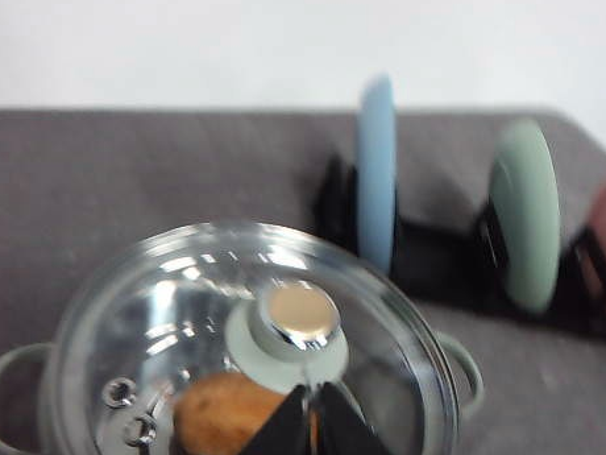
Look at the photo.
Prompt: Is the point at <257, 77> more than 1.8 metres from where the picture was taken?
Options: No | Yes
Response: No

Prompt: Check which of the point at <181, 17> and the point at <279, 70> is farther from the camera.
Options: the point at <181, 17> | the point at <279, 70>
Response: the point at <279, 70>

Prompt: Determine whether the point at <497, 91> is positioned at a distance of less than 0.6 metres from the camera.
Options: No | Yes
Response: No

Prompt: If you measured from the camera, would the point at <27, 282> or the point at <399, 38> be closer?
Options: the point at <399, 38> | the point at <27, 282>
Response: the point at <27, 282>

Prompt: Are the camera and the point at <563, 267> separated by more than 0.33 metres?
Options: No | Yes
Response: Yes

Prompt: Estimate the distance that separates the point at <399, 38> and the point at <497, 91>.
Options: 0.27 metres | 0.18 metres
Response: 0.27 metres

